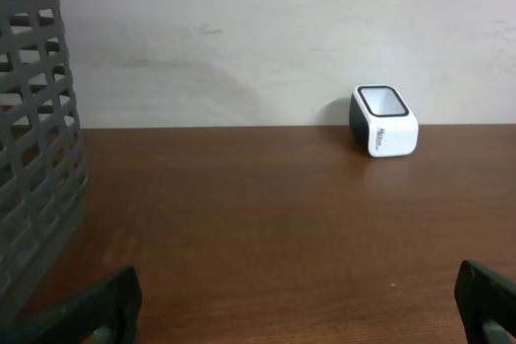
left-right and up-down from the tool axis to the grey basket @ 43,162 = left by 22 cm / down by 4 cm
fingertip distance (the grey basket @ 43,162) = 28 cm
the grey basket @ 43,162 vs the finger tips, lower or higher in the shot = higher
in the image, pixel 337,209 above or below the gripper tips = above
